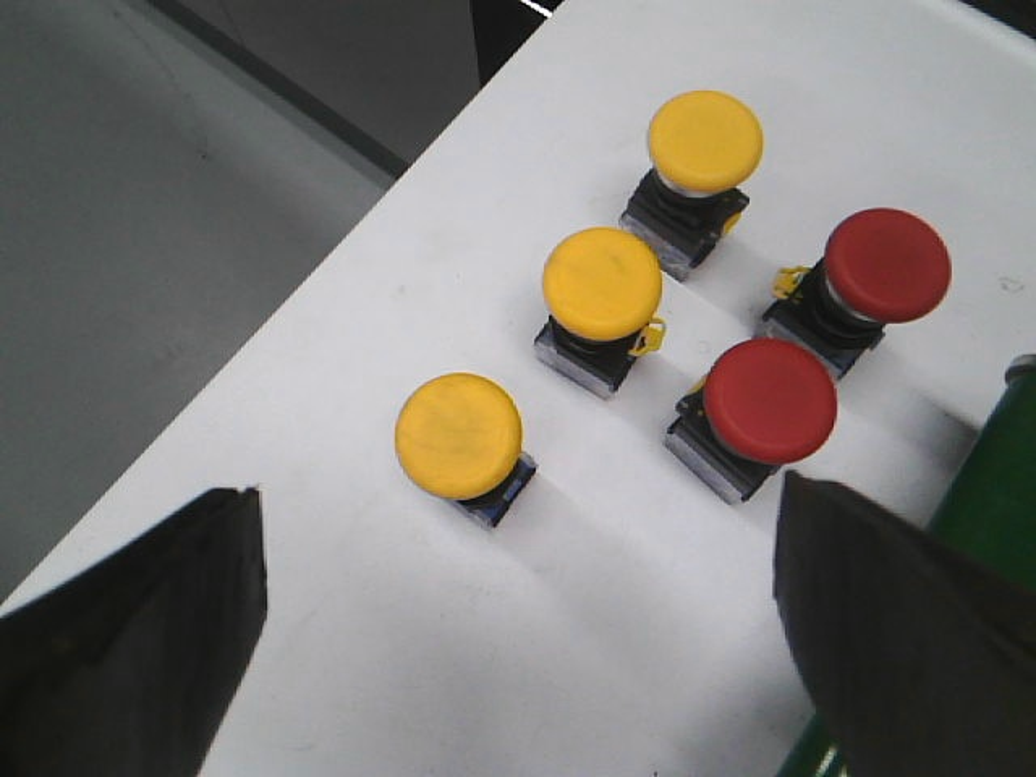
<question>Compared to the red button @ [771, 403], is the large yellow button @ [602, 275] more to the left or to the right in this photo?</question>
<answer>left</answer>
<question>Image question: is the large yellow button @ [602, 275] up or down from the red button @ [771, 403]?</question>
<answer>up</answer>
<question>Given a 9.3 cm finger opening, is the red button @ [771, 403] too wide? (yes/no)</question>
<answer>No</answer>
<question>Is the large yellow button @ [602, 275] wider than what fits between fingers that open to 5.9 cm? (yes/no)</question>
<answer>No</answer>
